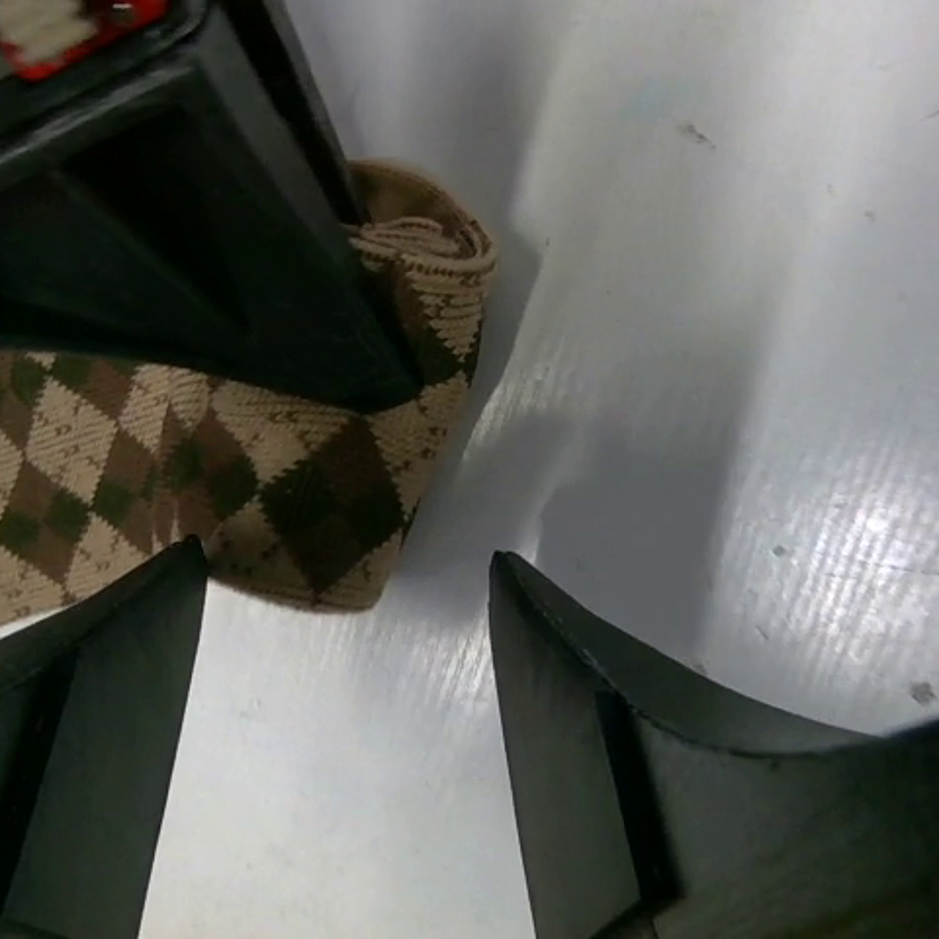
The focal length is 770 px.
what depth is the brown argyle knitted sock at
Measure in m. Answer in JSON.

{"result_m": 0.208}

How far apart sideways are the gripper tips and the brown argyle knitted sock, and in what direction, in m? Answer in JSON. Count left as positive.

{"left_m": 0.097}

